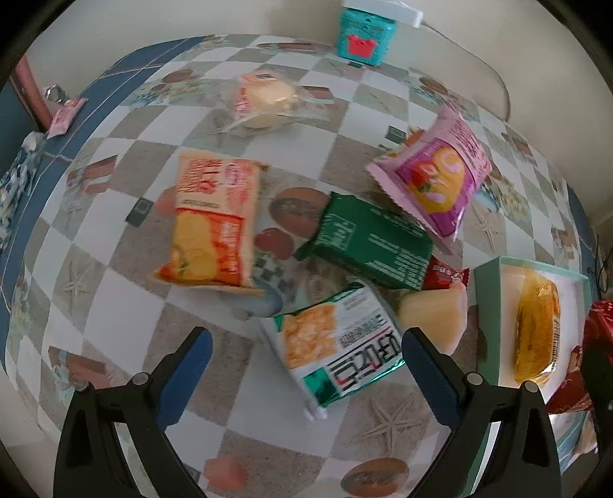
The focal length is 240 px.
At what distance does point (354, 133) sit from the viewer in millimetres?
192

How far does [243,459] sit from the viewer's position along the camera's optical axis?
4.20 inches

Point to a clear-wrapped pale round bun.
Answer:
[264, 102]

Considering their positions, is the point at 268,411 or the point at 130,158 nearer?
the point at 268,411

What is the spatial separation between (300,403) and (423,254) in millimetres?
116

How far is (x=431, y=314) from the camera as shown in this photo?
11.7cm

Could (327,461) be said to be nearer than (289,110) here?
Yes

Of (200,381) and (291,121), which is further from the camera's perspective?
(291,121)

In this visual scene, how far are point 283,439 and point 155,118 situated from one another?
317 millimetres

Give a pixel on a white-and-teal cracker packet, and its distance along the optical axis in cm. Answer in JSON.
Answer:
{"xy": [337, 345], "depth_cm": 11.1}

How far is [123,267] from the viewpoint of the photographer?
5.40 inches

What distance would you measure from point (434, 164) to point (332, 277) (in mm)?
91

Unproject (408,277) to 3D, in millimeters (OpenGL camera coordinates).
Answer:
(59, -8, -126)

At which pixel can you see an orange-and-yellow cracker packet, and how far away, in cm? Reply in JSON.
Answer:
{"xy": [215, 222], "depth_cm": 11.7}

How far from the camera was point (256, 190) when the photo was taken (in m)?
0.142

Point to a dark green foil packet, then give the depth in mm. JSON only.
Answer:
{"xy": [374, 239], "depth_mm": 132}

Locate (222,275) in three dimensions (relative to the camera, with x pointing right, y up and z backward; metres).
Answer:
(-0.043, -0.006, -0.116)

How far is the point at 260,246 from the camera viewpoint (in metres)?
0.152

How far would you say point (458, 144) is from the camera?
10.2 centimetres

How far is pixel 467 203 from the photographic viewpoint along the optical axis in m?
0.105

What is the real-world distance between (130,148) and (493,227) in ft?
1.240

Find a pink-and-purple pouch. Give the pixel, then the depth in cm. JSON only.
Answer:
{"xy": [437, 180], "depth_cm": 9.9}
